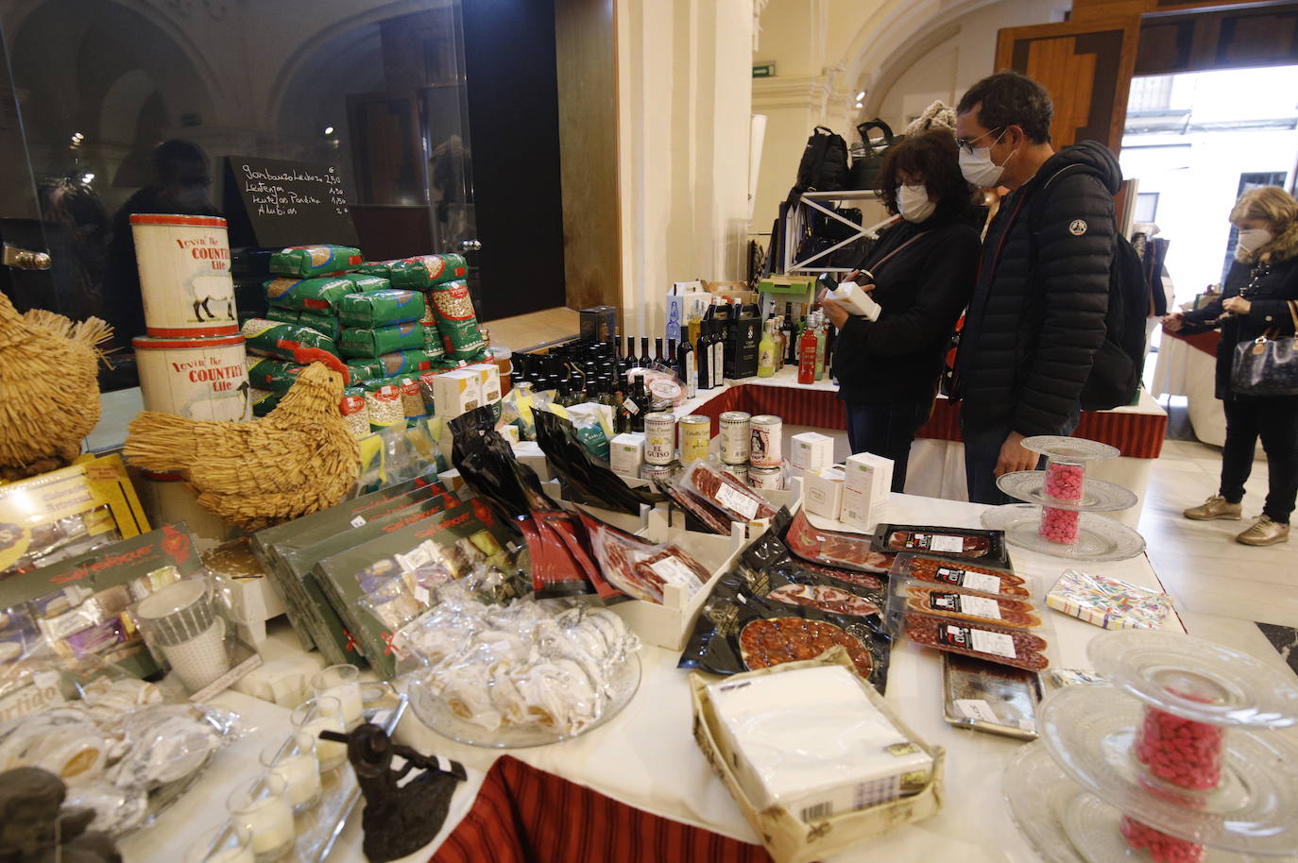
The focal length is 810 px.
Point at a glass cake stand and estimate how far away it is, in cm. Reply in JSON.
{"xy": [528, 731], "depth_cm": 104.8}
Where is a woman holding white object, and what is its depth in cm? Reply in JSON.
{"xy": [908, 297], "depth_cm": 233.1}
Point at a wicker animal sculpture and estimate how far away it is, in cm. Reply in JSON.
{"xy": [261, 451], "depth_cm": 125.1}
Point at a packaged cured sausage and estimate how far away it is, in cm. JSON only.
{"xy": [780, 622], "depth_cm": 124.0}
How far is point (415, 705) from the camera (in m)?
1.08
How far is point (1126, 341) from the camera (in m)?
1.96
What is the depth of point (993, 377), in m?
1.96
